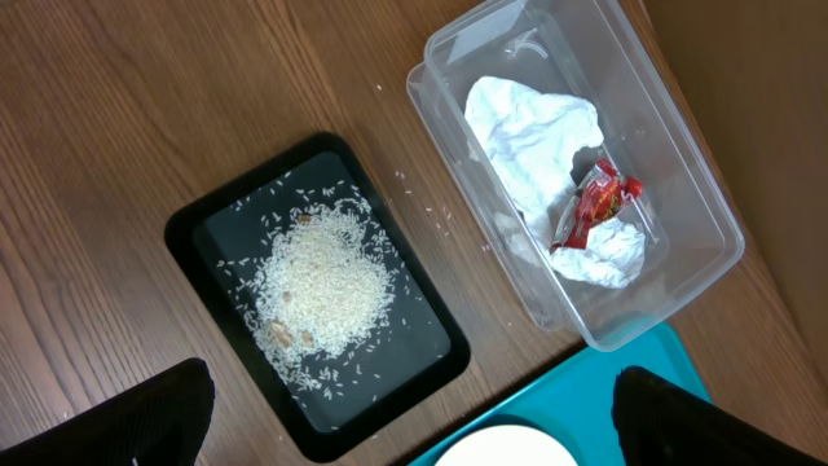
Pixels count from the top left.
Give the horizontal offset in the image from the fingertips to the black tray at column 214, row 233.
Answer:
Seen from the wrist camera, the black tray is offset from the fingertips by 197 mm left.
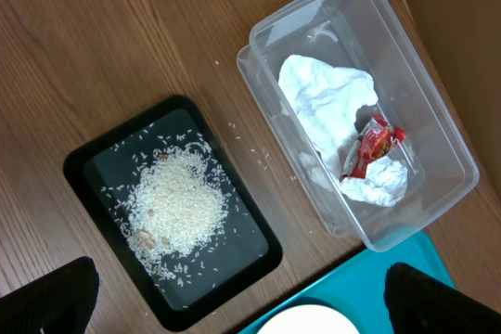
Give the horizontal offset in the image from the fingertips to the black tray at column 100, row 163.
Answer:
Seen from the wrist camera, the black tray is offset from the fingertips by 195 mm left.
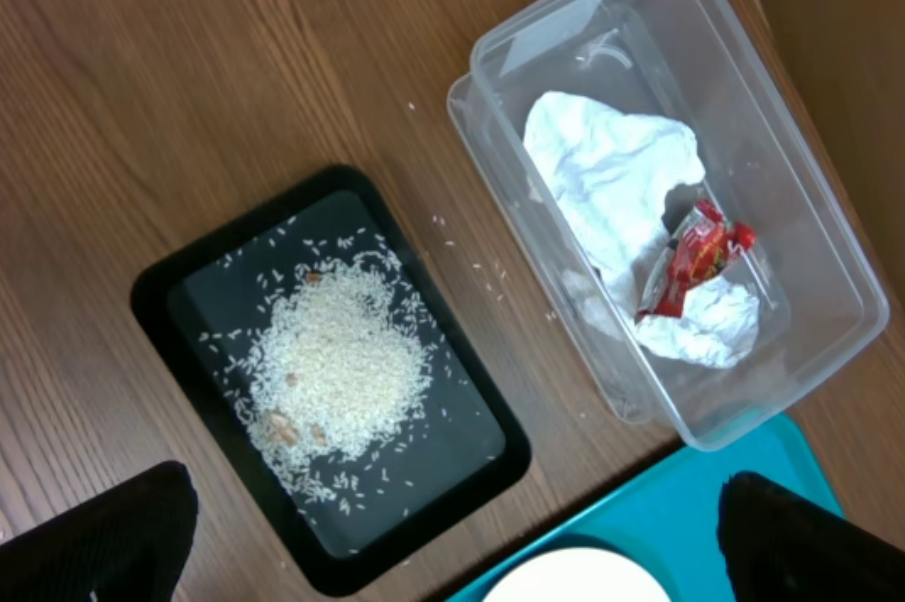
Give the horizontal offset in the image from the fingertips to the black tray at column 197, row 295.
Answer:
Seen from the wrist camera, the black tray is offset from the fingertips by 198 mm left.
